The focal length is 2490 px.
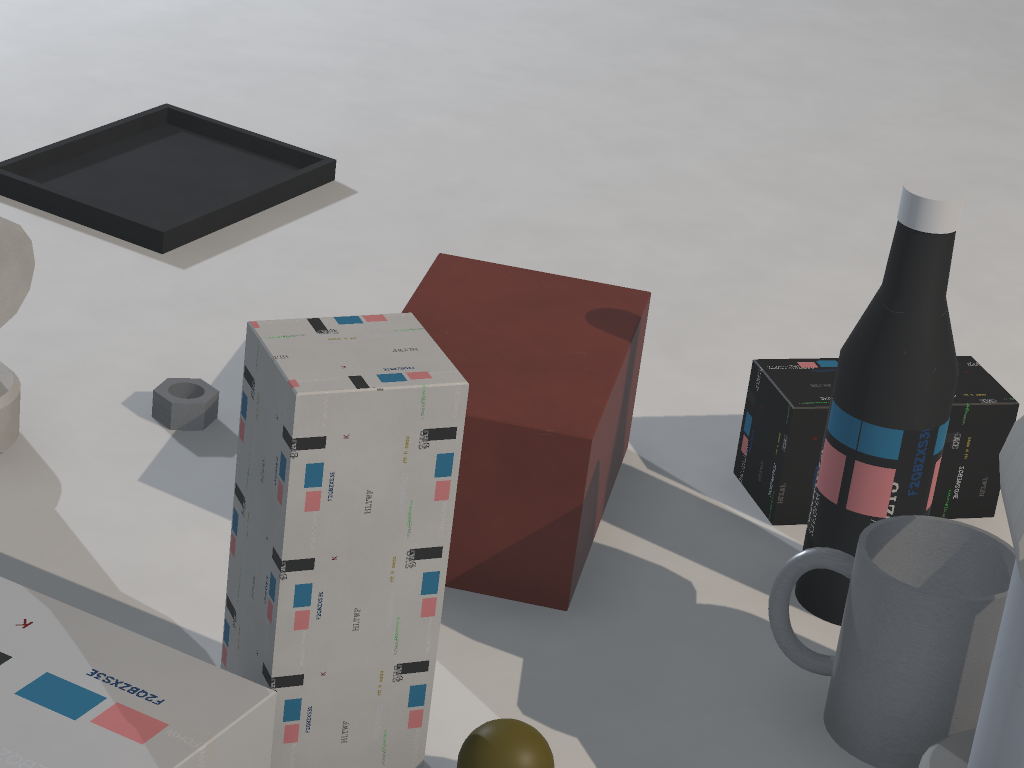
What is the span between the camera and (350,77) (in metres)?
1.974

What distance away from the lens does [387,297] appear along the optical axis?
1589mm

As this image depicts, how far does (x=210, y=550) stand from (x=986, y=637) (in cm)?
39.7

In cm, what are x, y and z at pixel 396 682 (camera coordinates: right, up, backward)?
(-5.0, -12.9, -107.1)

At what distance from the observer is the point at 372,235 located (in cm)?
168.0

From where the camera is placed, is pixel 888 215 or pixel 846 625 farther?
pixel 888 215

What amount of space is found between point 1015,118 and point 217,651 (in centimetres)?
111.0

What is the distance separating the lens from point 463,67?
2029 mm

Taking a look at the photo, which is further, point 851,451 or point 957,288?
point 957,288

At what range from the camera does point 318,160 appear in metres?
1.759

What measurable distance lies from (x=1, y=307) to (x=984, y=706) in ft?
1.814

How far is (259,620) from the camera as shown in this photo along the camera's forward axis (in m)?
1.057

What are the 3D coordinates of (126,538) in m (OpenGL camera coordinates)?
(-0.197, -0.079, -1.273)

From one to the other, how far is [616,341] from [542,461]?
12.3 cm

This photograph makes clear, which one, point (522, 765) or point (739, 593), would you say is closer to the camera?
point (522, 765)

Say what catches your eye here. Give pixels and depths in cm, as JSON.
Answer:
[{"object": "bottle", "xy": [888, 395], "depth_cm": 122.0}, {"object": "box", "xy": [533, 417], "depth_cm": 122.9}]

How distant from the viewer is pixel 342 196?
1.739 m

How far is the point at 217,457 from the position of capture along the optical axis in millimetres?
1364
